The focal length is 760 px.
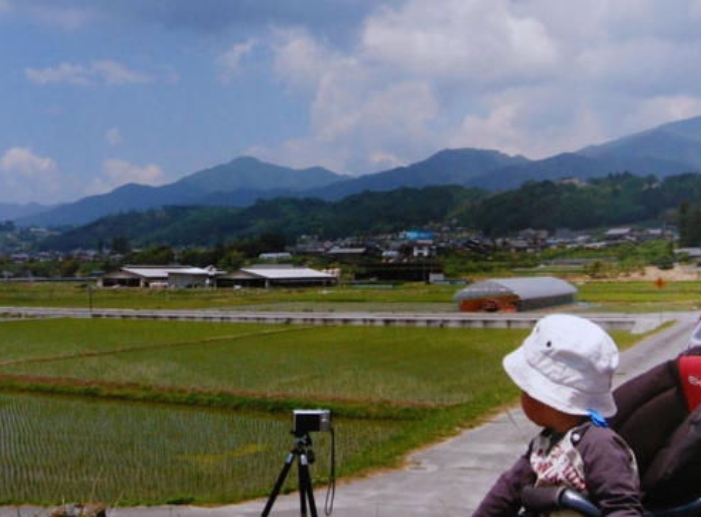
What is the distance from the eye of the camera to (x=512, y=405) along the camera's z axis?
8943 millimetres

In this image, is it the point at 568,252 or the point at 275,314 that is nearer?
the point at 568,252

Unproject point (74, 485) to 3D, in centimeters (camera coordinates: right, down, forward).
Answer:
(-242, 199, 663)

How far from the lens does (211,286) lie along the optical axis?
8649mm

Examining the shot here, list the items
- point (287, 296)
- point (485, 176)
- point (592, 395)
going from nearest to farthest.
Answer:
point (592, 395)
point (287, 296)
point (485, 176)

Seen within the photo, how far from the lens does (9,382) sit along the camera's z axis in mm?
12783

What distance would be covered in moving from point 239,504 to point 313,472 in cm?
147

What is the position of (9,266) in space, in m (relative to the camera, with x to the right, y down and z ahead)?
(-5.17, 0.12, 11.56)

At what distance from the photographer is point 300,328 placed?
2165 cm

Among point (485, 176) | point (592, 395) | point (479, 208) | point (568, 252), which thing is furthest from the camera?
point (485, 176)

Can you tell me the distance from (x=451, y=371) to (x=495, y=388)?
7.50 ft

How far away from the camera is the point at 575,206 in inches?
365

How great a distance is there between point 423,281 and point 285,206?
2.27m

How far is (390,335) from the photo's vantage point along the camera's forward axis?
19.0 metres

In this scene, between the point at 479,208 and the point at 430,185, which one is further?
the point at 430,185

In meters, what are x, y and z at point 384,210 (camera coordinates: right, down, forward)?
(0.44, -0.61, 9.80)

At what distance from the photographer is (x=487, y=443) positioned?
6877 mm

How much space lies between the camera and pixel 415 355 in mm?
15209

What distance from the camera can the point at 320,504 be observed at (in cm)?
525

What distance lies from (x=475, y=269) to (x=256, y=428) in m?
3.20

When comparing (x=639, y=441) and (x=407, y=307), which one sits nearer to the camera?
(x=639, y=441)

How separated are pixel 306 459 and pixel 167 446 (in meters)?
5.97

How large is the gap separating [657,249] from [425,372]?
5.75 m
